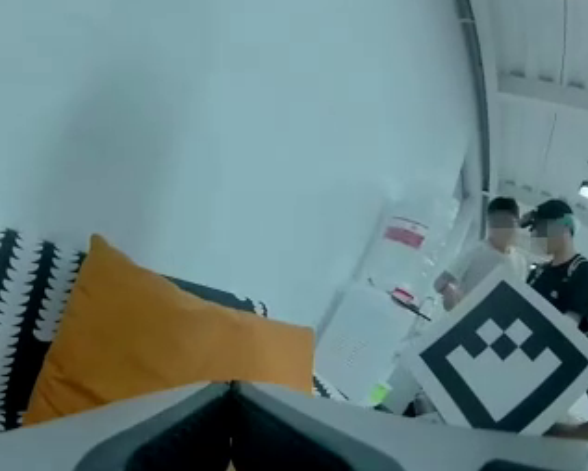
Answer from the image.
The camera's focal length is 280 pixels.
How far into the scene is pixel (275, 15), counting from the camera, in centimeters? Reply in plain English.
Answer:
Pixel (275, 15) sits 62.8 cm from the camera.
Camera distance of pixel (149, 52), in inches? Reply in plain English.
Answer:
Relative to the camera, pixel (149, 52) sits at a depth of 17.4 in.
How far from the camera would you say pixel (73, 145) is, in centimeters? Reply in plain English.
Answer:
Looking through the camera, pixel (73, 145) is about 38.8 cm away.
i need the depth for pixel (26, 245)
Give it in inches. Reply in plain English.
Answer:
The distance between the lens and pixel (26, 245) is 13.0 in.
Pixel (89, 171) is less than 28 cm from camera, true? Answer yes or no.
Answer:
no
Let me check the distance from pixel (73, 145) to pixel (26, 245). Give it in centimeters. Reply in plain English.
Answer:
distance from pixel (73, 145) to pixel (26, 245) is roughly 19.6 cm
